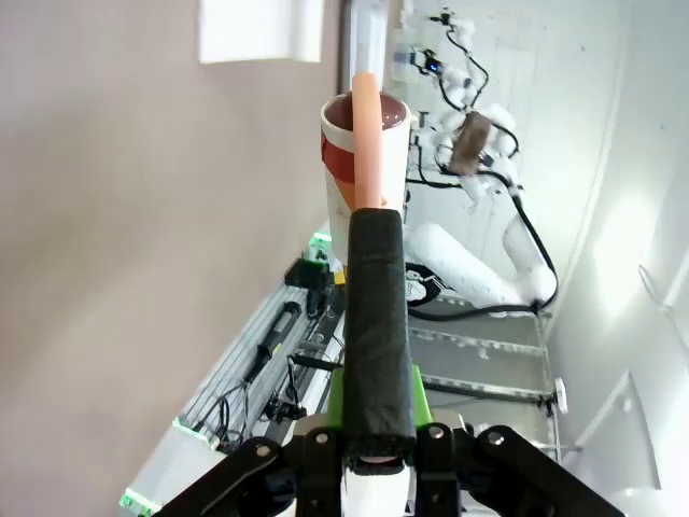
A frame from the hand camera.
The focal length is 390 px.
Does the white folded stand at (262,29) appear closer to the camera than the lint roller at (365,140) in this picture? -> no
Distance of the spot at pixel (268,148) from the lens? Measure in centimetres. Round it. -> approx. 48 centimetres
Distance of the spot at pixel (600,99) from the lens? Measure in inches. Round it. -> approx. 115 inches
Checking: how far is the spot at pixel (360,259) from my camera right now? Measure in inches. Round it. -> approx. 5 inches
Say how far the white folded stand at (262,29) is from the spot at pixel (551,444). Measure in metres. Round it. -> approx. 3.61 metres
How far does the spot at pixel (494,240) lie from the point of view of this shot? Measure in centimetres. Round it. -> approx. 404 centimetres
